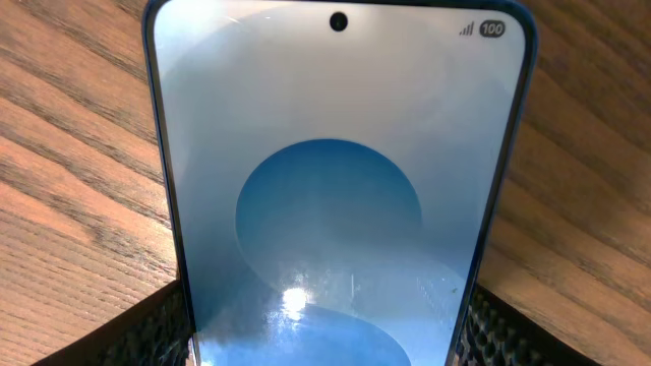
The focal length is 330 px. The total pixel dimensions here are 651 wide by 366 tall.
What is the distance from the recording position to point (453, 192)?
7.2cm

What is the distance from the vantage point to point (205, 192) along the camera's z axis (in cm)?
7.4

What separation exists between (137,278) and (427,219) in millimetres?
82

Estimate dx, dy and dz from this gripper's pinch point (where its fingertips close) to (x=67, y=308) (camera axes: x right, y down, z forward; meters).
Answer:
(-0.078, 0.004, 0.004)

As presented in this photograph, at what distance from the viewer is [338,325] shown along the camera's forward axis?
0.288 feet

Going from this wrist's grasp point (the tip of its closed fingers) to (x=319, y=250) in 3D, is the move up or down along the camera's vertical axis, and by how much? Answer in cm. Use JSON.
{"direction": "up", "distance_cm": 1.8}

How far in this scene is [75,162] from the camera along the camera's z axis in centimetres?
8.1

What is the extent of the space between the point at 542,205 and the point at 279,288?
7.1cm

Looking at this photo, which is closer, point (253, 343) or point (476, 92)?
point (476, 92)

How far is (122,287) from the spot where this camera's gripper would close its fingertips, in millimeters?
59

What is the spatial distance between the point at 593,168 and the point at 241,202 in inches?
3.39

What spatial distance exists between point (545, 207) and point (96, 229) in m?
0.119

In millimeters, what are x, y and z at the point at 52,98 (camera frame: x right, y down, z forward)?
(-63, -20, 75)

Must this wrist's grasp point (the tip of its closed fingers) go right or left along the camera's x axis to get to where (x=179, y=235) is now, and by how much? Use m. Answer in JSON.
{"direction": "left", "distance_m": 0.035}

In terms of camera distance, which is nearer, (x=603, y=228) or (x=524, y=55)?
(x=524, y=55)

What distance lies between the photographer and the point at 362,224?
0.248 ft

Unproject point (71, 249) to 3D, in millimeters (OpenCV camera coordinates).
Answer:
(-71, 18, 91)

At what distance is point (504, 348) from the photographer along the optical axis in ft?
0.227

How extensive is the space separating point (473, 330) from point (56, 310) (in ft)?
0.395

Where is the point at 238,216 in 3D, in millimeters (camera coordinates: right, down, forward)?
(-21, 7, 76)

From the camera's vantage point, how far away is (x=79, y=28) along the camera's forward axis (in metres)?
0.069

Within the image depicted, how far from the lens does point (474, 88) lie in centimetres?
6.4

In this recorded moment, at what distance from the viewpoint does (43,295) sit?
9.7 centimetres

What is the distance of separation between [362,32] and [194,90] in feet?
0.114
